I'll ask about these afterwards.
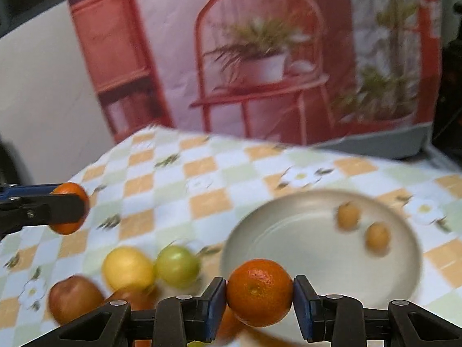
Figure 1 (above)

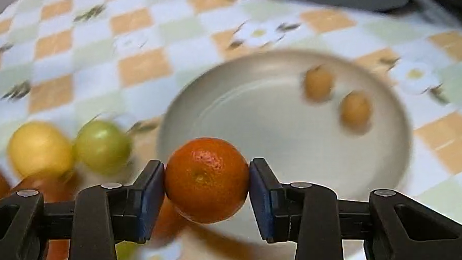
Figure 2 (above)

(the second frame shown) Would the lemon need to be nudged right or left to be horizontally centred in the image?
right
